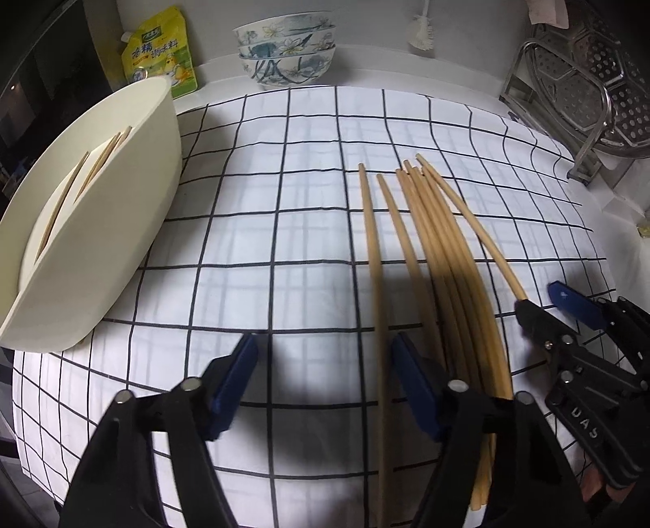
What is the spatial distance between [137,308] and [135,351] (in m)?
0.028

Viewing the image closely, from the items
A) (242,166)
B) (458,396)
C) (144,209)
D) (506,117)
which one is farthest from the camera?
(506,117)

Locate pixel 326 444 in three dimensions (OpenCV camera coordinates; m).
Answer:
(0.001, 0.084, 0.101)

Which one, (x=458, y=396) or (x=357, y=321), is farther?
(x=357, y=321)

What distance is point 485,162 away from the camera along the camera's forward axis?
0.194 metres

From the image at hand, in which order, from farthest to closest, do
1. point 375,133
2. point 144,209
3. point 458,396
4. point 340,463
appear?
point 375,133 > point 144,209 > point 340,463 > point 458,396

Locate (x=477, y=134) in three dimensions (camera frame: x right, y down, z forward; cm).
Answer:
(16.3, -14.8, 19.9)

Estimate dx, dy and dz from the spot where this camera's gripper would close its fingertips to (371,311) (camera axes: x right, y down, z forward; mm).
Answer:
(25, -14, 1)

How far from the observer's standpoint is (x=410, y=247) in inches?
5.80

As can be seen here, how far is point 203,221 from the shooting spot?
156 millimetres

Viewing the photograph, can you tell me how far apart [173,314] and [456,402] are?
0.486ft

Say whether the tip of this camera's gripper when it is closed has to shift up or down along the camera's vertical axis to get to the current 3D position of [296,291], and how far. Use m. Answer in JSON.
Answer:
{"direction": "up", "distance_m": 0.024}

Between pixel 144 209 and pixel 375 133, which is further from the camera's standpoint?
pixel 375 133

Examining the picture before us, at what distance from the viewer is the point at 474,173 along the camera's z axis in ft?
0.604

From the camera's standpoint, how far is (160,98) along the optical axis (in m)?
0.102

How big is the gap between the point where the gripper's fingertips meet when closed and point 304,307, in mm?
19

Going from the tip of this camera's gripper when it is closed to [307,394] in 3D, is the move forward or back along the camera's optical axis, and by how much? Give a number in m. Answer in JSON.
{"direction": "back", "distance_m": 0.018}

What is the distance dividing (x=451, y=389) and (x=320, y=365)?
6.7 cm

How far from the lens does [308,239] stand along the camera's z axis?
15.0 cm

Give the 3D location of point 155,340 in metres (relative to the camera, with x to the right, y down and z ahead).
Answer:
(-0.101, 0.040, 0.120)

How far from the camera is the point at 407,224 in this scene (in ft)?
0.514

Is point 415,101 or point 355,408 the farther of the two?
point 415,101

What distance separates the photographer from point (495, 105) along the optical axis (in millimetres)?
280

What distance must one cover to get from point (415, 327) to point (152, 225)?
0.569 ft

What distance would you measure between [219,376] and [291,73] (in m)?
0.286

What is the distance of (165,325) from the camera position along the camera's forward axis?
12.4cm

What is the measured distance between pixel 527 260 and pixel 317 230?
163 mm
